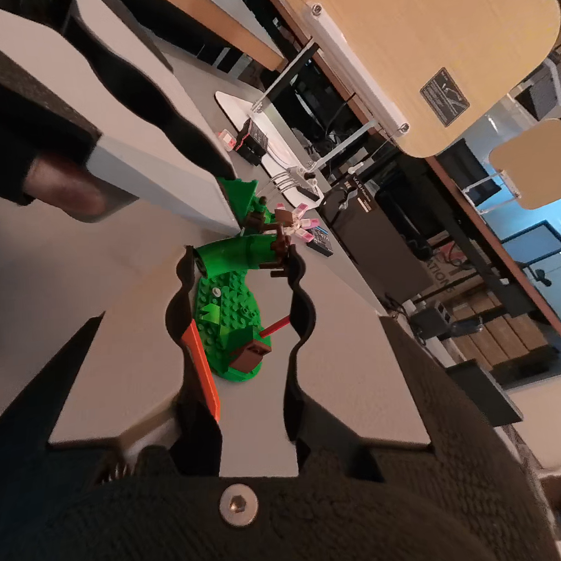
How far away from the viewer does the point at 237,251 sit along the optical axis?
142 millimetres

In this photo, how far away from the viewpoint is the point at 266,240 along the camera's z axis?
0.14 m

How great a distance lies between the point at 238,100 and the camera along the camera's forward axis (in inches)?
21.34

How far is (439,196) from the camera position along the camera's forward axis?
5.528 feet

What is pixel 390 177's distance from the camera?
255.1cm

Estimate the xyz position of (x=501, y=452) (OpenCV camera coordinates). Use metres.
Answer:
(0.040, 0.032, 0.067)

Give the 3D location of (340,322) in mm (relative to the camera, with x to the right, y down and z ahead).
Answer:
(16, 11, 95)

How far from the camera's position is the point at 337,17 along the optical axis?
1.388 feet

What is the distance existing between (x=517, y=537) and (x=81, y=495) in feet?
0.23

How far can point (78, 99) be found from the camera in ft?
0.30

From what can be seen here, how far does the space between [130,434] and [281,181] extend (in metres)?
0.45

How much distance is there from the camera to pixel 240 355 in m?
0.21

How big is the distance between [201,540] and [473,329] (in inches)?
24.18

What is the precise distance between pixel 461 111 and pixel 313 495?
583mm

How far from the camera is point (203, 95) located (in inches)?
17.62

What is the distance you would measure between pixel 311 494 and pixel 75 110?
0.11 meters

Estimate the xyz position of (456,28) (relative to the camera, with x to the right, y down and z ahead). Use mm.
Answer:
(221, -328, 452)

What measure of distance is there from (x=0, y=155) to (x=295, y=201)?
420 mm
